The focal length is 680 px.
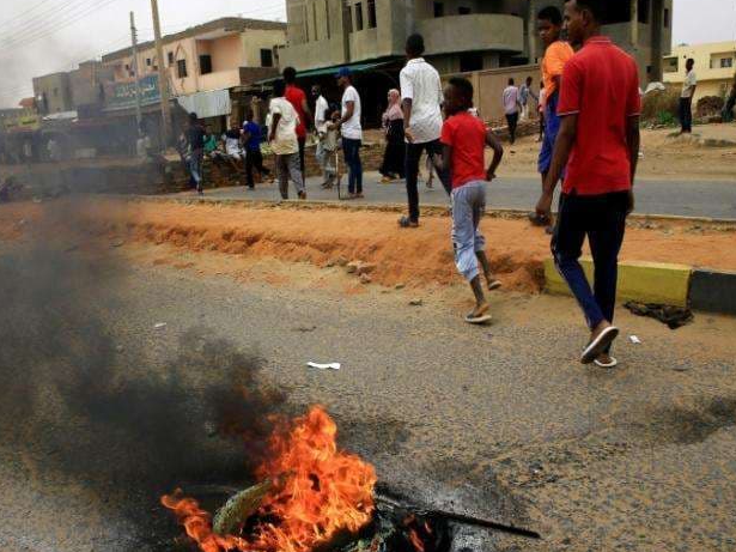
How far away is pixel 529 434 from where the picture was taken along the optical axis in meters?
3.29

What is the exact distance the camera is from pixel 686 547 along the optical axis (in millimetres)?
2378

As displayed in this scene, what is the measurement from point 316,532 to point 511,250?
401 cm

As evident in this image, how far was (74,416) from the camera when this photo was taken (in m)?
3.91

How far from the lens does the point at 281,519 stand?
2609 millimetres

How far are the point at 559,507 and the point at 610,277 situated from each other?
1677mm

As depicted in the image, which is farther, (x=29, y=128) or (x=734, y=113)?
(x=29, y=128)

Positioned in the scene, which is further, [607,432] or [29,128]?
[29,128]

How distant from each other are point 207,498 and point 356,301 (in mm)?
3276

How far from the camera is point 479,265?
584 centimetres

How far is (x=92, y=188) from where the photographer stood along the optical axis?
513 inches

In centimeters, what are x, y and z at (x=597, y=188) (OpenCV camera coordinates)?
(123, -47, 370)

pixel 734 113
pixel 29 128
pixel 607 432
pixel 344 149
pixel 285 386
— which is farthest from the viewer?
pixel 29 128

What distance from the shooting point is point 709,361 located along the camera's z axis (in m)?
4.03

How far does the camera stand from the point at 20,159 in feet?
73.9

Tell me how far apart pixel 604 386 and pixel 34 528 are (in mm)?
2877

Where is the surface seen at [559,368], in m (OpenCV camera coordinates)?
(1.14, 0.55, 4.09)

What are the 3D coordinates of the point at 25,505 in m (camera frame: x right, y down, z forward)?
(-1.50, 1.01, 2.96)

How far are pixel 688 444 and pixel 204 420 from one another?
2.40 meters

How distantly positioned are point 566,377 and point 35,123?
32.1 meters

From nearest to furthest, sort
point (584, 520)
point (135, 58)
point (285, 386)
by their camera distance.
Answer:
point (584, 520) → point (285, 386) → point (135, 58)

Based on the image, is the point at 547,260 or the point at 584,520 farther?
the point at 547,260

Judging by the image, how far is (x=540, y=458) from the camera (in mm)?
3061
